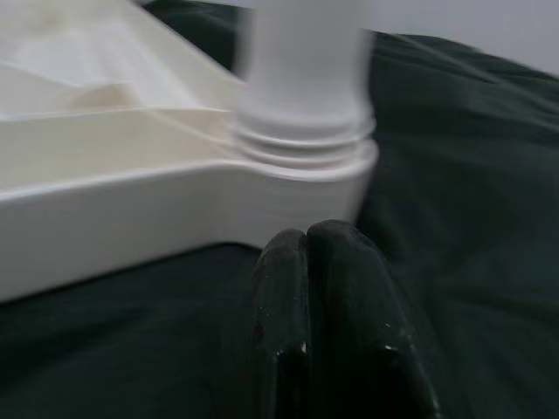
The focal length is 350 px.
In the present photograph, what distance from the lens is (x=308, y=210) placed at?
12.5cm

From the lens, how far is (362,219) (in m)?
0.147

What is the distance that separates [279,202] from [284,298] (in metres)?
0.063

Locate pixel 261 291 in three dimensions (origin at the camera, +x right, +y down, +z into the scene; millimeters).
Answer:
(-3, 16, 64)

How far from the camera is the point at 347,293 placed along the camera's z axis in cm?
6.4

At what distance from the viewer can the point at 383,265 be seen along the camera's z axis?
70 mm

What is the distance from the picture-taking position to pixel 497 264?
0.141m

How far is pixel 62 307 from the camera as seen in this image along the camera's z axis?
116mm

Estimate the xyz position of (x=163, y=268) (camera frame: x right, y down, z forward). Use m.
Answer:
(-0.042, 0.022, 0.127)

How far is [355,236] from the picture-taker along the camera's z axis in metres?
0.077

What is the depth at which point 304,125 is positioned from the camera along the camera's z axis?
0.114m

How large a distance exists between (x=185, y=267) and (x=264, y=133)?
0.182 ft

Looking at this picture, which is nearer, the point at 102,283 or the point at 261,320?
the point at 261,320

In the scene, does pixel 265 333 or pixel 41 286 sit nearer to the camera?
pixel 265 333

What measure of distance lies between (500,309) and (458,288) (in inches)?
0.56

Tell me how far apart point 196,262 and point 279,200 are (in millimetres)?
38

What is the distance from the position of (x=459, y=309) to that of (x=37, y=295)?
146mm

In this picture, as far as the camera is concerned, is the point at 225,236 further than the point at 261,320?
Yes

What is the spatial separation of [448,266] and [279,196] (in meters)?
0.073

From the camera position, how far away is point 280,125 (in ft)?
0.363

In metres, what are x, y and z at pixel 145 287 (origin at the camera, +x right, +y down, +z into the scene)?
(-0.046, 0.028, 0.121)
